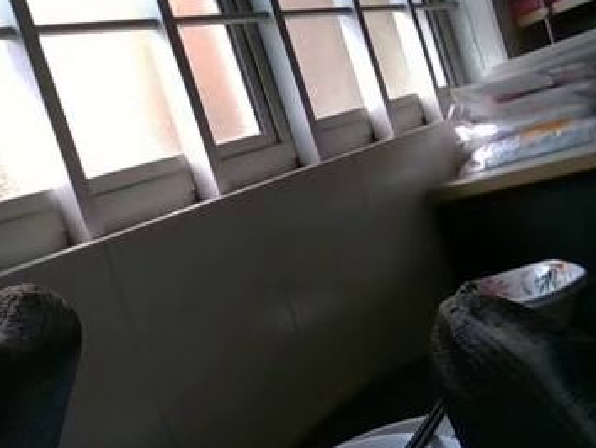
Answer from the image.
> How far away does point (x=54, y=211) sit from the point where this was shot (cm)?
Its depth is about 60.8 centimeters.
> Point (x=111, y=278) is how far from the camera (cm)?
Maybe 54.0 centimeters.
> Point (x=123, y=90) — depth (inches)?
I'd say 28.0 inches.
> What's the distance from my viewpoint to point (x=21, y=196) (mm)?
Approximately 588 millimeters.
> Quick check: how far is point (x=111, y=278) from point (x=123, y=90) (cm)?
Best guess: 25.4 centimeters.
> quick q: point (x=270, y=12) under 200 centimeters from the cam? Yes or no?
yes
